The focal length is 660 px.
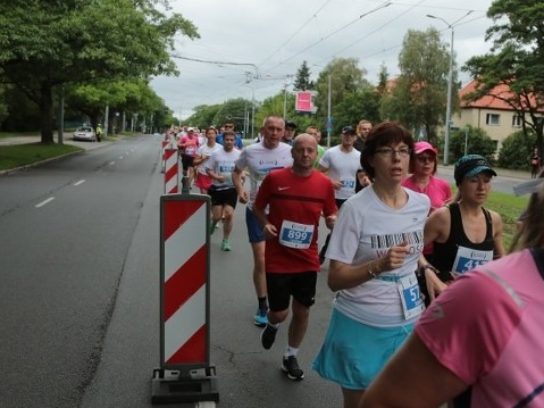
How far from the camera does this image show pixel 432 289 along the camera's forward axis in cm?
369

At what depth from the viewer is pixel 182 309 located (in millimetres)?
4790

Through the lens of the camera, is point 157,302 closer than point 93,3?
Yes

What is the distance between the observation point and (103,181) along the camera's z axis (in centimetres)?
2243

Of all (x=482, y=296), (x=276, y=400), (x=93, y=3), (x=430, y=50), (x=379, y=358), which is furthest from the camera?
(x=430, y=50)

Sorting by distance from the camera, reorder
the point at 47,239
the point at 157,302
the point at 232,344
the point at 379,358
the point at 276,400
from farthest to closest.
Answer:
1. the point at 47,239
2. the point at 157,302
3. the point at 232,344
4. the point at 276,400
5. the point at 379,358

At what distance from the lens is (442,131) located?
61.9 metres

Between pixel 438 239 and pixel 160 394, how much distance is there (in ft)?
6.95

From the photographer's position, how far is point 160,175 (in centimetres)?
2536

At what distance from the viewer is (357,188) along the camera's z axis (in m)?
8.97

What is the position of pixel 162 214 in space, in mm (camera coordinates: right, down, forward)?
(-736, 66, 4628)

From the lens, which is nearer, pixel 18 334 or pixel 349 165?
pixel 18 334

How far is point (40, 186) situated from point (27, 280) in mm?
12315

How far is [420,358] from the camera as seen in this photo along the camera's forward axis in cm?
147

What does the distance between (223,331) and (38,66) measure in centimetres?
2440

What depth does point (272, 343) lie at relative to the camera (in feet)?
18.4

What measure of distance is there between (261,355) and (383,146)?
274cm

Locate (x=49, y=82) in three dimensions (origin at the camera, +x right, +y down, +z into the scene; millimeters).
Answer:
(-11576, -6389, 35719)

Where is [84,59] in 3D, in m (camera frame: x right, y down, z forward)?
(-7.24, -5.63, 26.38)

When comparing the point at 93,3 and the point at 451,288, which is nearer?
the point at 451,288

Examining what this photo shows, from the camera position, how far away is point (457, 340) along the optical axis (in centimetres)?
140

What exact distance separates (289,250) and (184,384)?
121 cm

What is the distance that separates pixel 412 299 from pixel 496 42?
3755 cm
